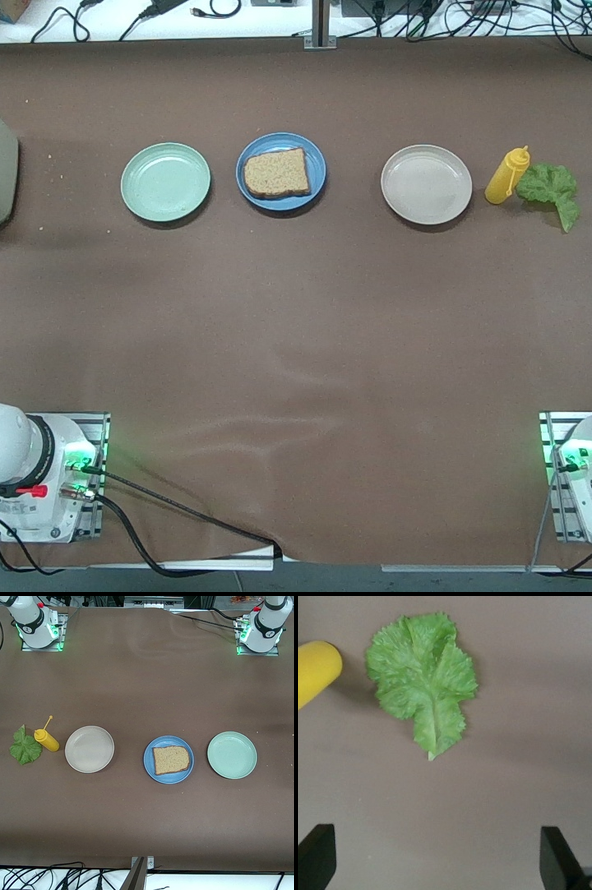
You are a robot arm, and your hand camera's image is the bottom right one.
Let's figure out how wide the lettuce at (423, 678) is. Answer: Width-wise, the lettuce at (423, 678) comes in at 11.2 cm.
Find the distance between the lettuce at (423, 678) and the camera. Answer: Relative to the camera, the lettuce at (423, 678) sits at a depth of 37.9 cm.
